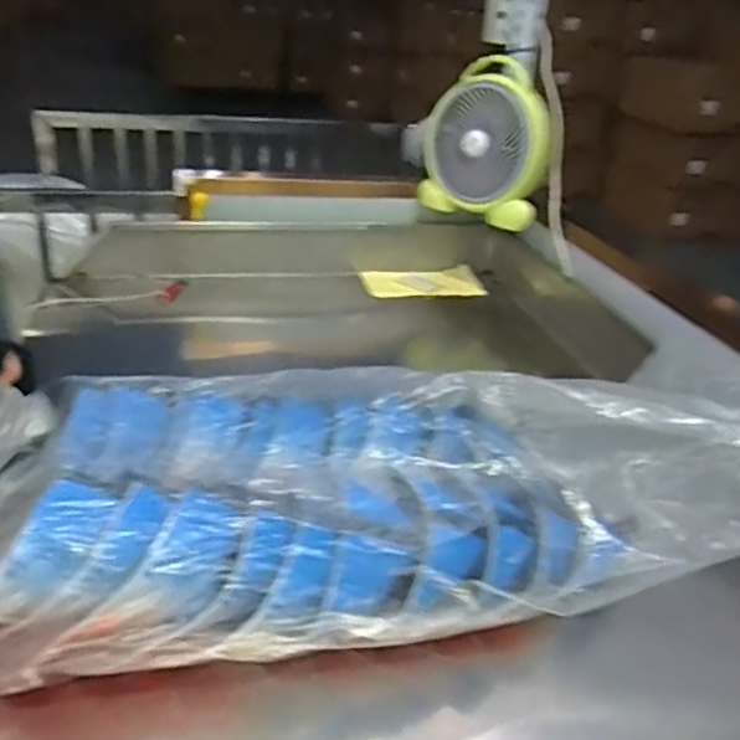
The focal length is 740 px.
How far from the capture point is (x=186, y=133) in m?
1.922

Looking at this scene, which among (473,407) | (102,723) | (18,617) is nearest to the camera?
(18,617)

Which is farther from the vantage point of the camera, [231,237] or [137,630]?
[231,237]

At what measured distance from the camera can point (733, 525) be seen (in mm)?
596

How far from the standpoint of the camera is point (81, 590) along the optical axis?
501 mm

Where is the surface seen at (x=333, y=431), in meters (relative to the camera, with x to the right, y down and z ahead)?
(-0.032, 0.054, 0.651)

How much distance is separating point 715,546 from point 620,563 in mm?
81

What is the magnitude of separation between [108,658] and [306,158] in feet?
5.538

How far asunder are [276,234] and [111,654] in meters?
0.895

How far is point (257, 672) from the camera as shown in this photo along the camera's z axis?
577 millimetres

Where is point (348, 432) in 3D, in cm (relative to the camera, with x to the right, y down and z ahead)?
(-1.9, 5.5, 64.7)

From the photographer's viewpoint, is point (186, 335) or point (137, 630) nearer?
point (137, 630)

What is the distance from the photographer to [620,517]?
610mm

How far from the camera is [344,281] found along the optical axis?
4.333ft

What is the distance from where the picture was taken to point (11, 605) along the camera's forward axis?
19.10 inches

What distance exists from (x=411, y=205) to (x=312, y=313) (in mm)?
265

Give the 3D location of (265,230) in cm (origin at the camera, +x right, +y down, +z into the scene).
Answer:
(-18.3, -24.4, 128.3)

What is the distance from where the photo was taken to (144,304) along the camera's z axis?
1.185m

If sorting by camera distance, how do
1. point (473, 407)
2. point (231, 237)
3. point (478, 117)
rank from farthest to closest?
point (231, 237)
point (478, 117)
point (473, 407)

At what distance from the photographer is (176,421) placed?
2.141 feet

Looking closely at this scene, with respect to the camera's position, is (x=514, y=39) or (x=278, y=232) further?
(x=278, y=232)

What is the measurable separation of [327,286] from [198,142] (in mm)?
852

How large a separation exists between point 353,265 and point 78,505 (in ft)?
2.999
